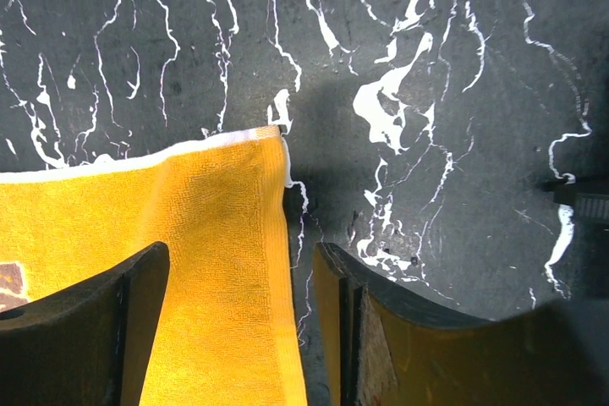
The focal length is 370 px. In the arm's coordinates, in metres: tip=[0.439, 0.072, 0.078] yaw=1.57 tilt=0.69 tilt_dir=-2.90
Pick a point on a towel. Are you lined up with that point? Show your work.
Towel: at (12, 234)
Going straight down, the gripper lands at: (263, 215)
Gap right in the picture ≈ -0.164 m
Gap up in the picture ≈ -0.019 m
Picture right, in the arm's axes = (cos(yaw), sin(yaw)) = (cos(1.57), sin(1.57)) = (0.001, 1.000)
Picture up, in the arm's axes = (-sin(yaw), cos(yaw)) = (-1.000, 0.001)
Move = gap right × picture right + gap up × picture up = -0.164 × (0.001, 1.000) + (-0.019) × (-1.000, 0.001) = (0.019, -0.164) m
Target = tip + move = (0.439, 0.072) + (0.019, -0.164) = (0.458, -0.092) m
Distance to move = √(0.019² + (-0.164)²) = 0.165 m
Lined up (within 0.02 m)? 0.165 ≥ 0.02, so no
